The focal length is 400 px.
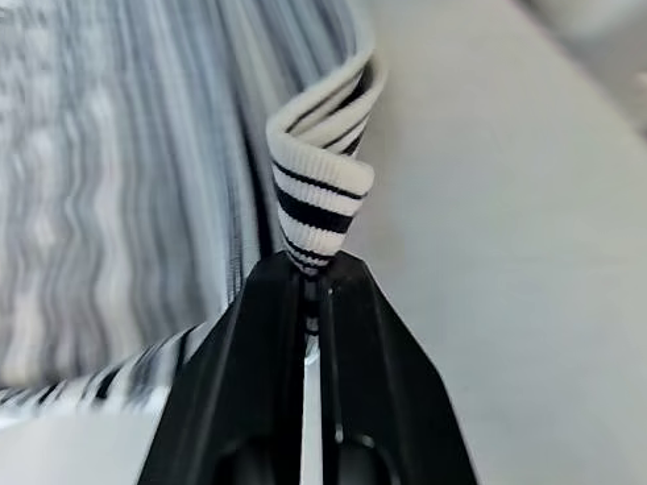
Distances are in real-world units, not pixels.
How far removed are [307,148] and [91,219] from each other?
124 millimetres

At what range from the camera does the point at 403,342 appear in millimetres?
63

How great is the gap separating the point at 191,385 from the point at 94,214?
12.7cm

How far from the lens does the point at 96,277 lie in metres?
0.15

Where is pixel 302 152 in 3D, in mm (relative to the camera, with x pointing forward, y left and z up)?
(72, 4, 16)

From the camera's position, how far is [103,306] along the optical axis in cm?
14.0

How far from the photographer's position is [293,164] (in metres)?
0.07

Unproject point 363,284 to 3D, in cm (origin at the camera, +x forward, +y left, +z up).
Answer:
(7.2, -0.7, -0.8)

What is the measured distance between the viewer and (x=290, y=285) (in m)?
0.07

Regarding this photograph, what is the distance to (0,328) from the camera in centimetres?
15.9

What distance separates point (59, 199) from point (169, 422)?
0.16 metres

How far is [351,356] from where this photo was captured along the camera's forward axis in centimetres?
6.1

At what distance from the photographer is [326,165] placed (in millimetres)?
72

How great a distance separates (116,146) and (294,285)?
0.444 ft

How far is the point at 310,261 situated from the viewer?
77 millimetres

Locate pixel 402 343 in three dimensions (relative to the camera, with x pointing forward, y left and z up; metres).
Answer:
(0.063, -0.012, -0.016)
